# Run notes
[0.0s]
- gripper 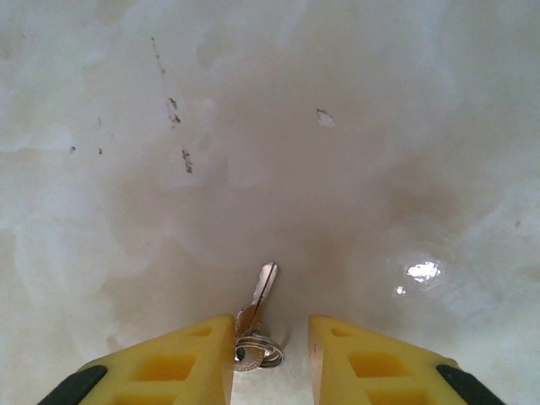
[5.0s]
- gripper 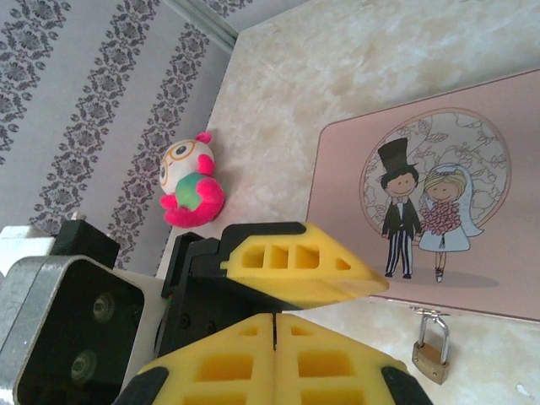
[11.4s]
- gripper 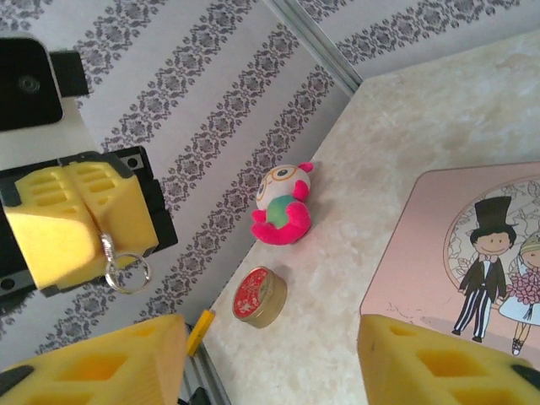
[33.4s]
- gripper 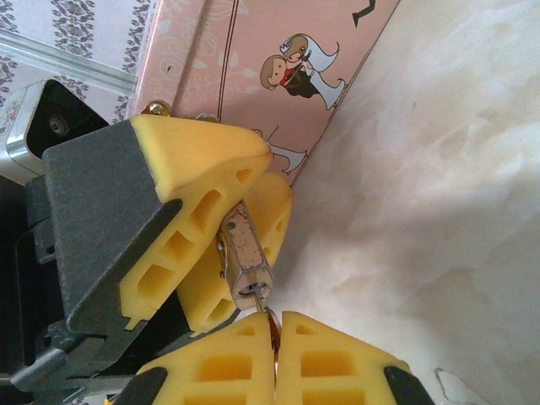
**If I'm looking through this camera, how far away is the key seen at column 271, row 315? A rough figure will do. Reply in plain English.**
It's about 9 centimeters away.

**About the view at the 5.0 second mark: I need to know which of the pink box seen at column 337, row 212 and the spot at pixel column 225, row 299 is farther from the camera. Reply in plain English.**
The pink box seen at column 337, row 212 is further away.

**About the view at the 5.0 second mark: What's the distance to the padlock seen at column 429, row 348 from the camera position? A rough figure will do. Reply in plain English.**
I'd say 29 centimeters.

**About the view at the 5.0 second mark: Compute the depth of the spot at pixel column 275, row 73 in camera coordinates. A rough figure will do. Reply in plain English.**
Approximately 61 centimeters.

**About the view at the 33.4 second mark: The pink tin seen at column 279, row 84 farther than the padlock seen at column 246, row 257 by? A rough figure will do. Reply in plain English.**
About 4 centimeters.

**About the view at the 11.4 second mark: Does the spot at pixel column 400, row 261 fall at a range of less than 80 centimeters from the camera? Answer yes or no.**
Yes.

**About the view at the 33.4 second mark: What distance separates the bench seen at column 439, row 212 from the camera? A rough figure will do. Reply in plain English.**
It's about 10 centimeters away.

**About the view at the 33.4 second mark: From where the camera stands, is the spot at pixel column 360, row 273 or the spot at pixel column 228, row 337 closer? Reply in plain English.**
The spot at pixel column 228, row 337 sits closer.

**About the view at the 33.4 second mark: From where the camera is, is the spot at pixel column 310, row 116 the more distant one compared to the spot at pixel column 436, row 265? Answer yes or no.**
Yes.

